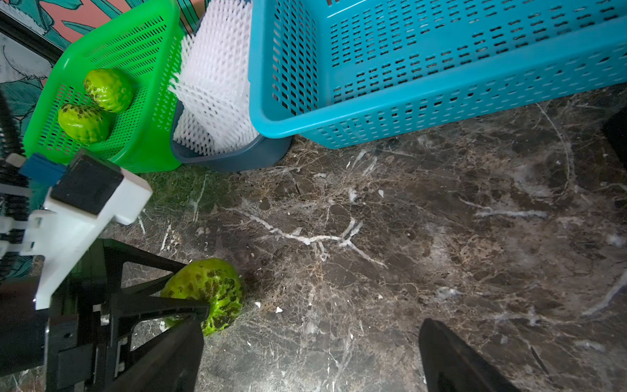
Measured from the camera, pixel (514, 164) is 21.6 centimetres away.
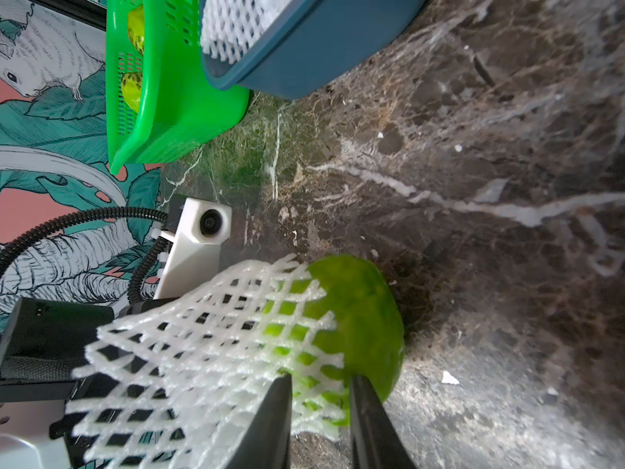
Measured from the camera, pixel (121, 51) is 45.1 centimetres away.
